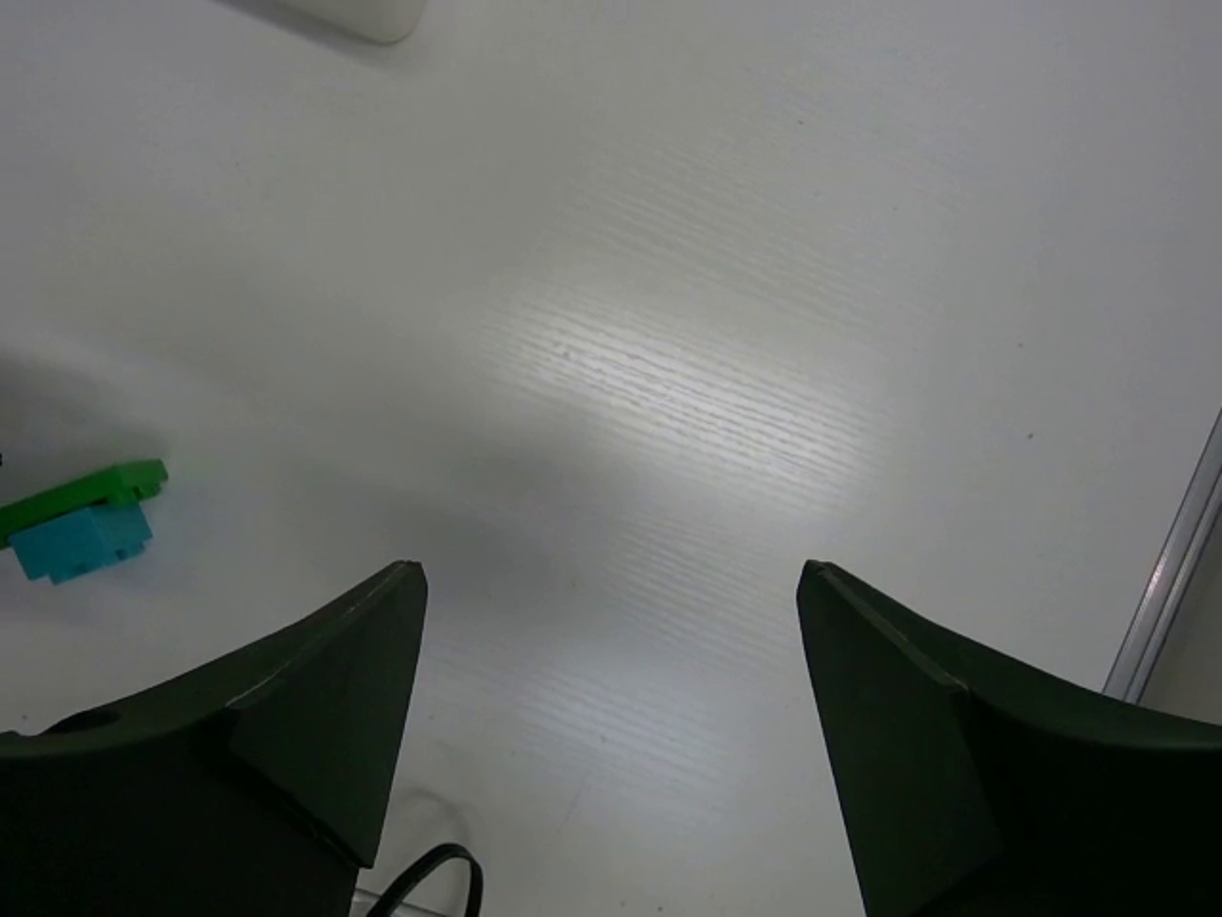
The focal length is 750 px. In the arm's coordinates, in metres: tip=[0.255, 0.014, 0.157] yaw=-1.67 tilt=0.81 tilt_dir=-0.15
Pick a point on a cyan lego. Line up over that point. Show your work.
Cyan lego: at (90, 539)
Spot straight below the gripper: (592, 499)
Offset right in the image ≈ -0.190 m
Offset up in the image ≈ -0.011 m
Image right, in the arm's axes = (cos(yaw), sin(yaw)) = (cos(-1.67), sin(-1.67)) = (-0.099, -0.995)
Image up, in the arm's axes = (-sin(yaw), cos(yaw)) = (0.995, -0.099)
Move = offset right · image right + offset up · image up = -0.190 · (-0.099, -0.995) + (-0.011) · (0.995, -0.099) = (0.008, 0.190) m
New position = tip + move = (0.255, 0.014) + (0.008, 0.190) = (0.263, 0.204) m
Length of the move = √(0.008² + 0.190²) = 0.190 m
Lined up before the move (within 0.02 m)? 0.190 ≥ 0.02, so no
